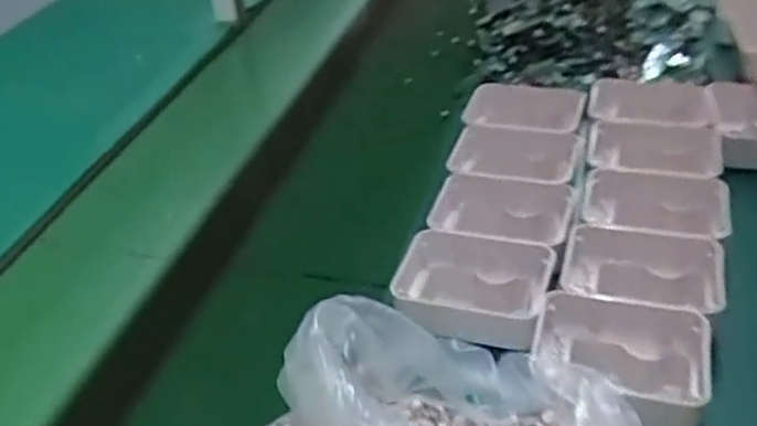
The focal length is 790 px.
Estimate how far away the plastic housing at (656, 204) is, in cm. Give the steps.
Edges: (584, 197), (730, 210)
Physical size ≈ 13.8 cm
Apparent size = √((730 - 584)² + (210 - 197)²) = 147 px
Distance = focal length × physical size / apparent size = 790 × 13.8 / 147 = 74.2 cm
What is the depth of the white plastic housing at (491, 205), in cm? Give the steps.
Edges: (436, 197), (571, 217)
Physical size ≈ 13.0 cm
Apparent size = √((571 - 436)² + (217 - 197)²) = 136 px
Distance = focal length × physical size / apparent size = 790 × 13.0 / 136 = 75.5 cm
